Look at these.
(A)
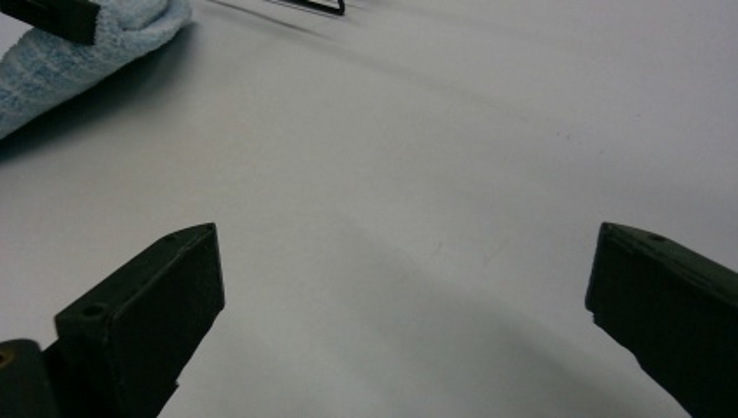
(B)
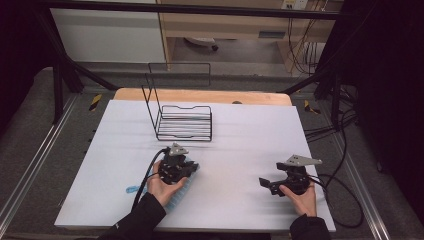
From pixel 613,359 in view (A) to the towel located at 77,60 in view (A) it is 30.0 cm.
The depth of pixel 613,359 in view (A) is 11.8 cm.
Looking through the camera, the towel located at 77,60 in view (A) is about 22.0 cm away.
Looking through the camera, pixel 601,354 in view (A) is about 11.9 cm away.
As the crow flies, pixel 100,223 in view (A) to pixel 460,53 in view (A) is 22.4 cm.
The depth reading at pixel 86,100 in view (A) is 28.3 cm.
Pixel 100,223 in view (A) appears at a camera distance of 20.1 cm.
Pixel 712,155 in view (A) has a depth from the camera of 15.2 cm.
